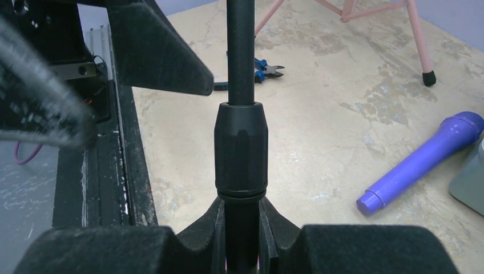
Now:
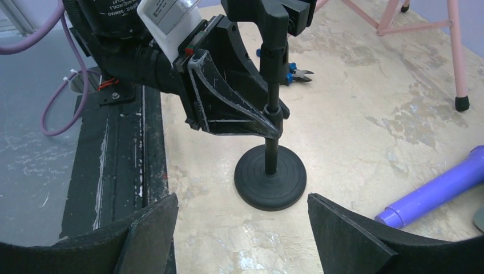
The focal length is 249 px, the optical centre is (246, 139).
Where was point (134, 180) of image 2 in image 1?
[119, 199]
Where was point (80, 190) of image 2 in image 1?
[64, 216]
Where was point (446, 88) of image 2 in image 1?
[413, 65]
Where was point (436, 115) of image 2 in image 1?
[406, 93]
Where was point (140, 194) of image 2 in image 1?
[125, 212]
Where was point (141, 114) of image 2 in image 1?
[118, 131]
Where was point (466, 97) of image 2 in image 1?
[432, 72]
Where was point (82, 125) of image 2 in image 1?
[59, 151]
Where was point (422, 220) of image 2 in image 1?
[402, 197]
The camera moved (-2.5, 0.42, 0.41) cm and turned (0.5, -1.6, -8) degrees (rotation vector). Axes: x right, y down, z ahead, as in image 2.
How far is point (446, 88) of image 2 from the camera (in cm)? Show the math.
Same point in image 1: (413, 65)
Lens distortion: small
Corrected for the turn = (413, 65) rotated by (-0.5, 1.6, 8) degrees = (432, 91)
Disparity in x = 432 - 446 = -14 px
Pixels from centre = 432 - 246 = 186 px
Depth = (focal length * move right - pixels from centre * move ahead) / disparity = (249 * (-2.5) - 186 * 0.41) / (-14) = (-622.5 - 76.26) / (-14) = -698.76 / (-14) = 49.9 cm
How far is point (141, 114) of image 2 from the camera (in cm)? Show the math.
Same point in image 1: (118, 131)
Lens distortion: small
Corrected for the turn = (118, 131) rotated by (-0.5, 1.6, 8) degrees = (129, 116)
Disparity in x = 129 - 141 = -12 px
Pixels from centre = 129 - 246 = -117 px
Depth = (focal length * move right - pixels from centre * move ahead) / disparity = (249 * (-2.5) - (-117) * 0.41) / (-12) = (-622.5 - (-47.97)) / (-12) = -574.53 / (-12) = 47.9 cm
